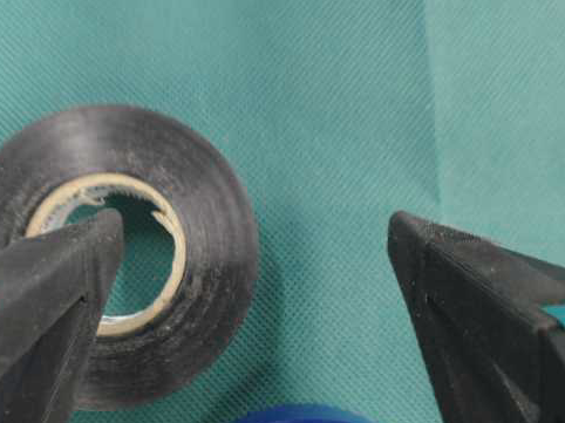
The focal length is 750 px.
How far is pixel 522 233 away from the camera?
0.194 m

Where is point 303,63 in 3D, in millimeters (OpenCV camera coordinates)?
(5, -38, 194)

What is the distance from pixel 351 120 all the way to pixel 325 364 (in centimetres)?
6.2

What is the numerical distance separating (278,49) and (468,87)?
1.98 inches

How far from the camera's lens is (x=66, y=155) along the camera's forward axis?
0.168 metres

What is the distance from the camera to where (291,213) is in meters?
0.190

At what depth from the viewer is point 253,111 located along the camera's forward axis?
0.192 meters

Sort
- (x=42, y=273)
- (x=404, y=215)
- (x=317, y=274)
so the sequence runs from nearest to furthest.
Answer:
(x=42, y=273) < (x=404, y=215) < (x=317, y=274)

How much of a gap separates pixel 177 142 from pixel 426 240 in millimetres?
62

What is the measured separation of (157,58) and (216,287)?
6.4 cm

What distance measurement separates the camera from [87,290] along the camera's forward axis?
0.441ft

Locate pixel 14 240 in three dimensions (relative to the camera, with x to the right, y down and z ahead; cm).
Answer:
(-6.0, 0.7, 16.5)

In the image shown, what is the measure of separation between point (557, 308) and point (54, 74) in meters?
0.136

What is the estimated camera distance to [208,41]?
0.192 meters

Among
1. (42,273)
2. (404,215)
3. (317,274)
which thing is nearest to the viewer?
(42,273)

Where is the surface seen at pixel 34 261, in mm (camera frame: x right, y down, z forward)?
(-41, 8, 122)

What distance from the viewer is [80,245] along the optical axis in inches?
5.19

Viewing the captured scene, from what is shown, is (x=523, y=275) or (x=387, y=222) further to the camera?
(x=387, y=222)

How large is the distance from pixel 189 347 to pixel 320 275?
0.040 meters

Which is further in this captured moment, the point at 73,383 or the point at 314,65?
the point at 314,65

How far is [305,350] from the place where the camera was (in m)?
0.187

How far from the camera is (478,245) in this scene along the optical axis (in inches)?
5.31

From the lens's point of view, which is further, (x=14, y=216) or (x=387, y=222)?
(x=387, y=222)
